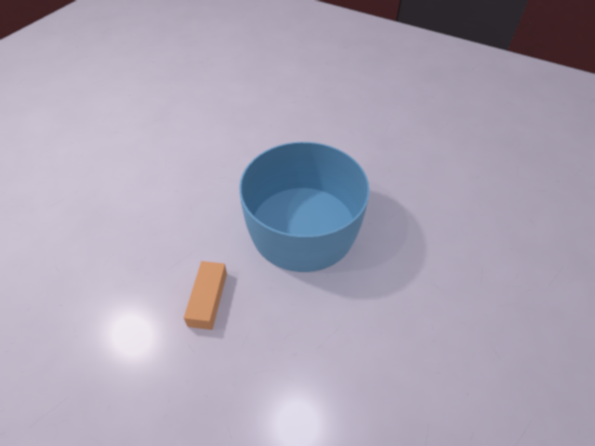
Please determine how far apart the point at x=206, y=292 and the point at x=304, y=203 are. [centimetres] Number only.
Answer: 16.2
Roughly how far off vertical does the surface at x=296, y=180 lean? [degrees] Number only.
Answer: 9
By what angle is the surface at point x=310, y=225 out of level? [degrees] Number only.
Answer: 0
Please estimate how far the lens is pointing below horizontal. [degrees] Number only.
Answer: 52
